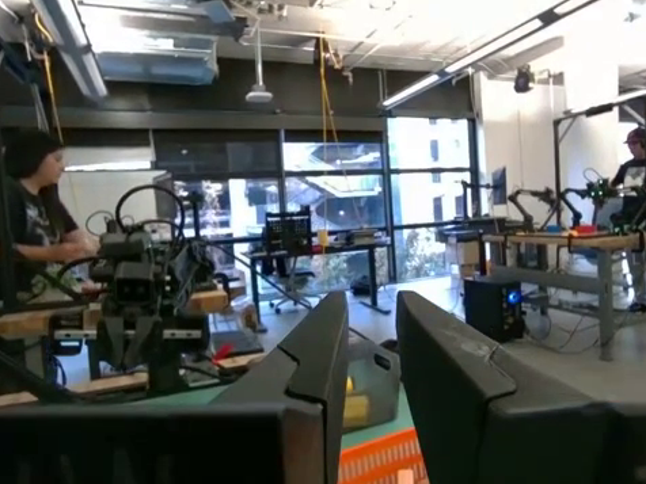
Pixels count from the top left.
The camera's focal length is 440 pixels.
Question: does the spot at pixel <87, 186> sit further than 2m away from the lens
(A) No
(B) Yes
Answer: B

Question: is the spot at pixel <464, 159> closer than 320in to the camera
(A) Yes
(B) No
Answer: A

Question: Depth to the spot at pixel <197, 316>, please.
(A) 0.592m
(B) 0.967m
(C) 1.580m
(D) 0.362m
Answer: A

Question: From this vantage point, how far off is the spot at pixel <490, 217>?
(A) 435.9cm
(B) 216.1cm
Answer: A

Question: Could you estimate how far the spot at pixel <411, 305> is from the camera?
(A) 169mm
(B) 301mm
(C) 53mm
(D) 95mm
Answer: D

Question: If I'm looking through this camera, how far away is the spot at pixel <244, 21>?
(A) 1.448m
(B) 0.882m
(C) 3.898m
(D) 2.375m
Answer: C

